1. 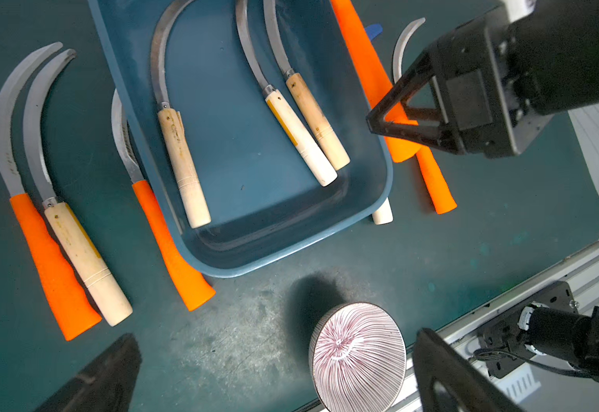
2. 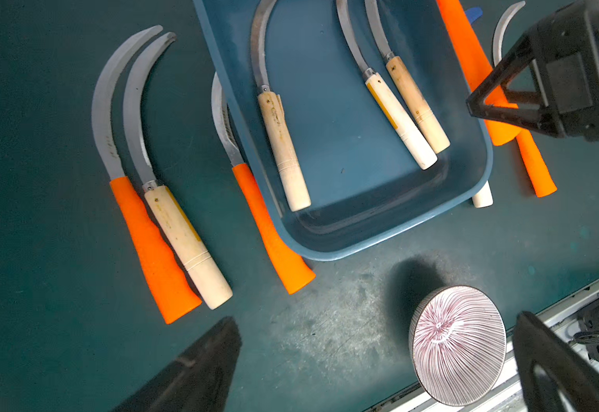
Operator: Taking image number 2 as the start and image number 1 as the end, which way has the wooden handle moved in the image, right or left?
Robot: left
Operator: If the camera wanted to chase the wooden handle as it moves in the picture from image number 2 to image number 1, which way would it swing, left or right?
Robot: left
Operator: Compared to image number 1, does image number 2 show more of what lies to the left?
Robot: yes
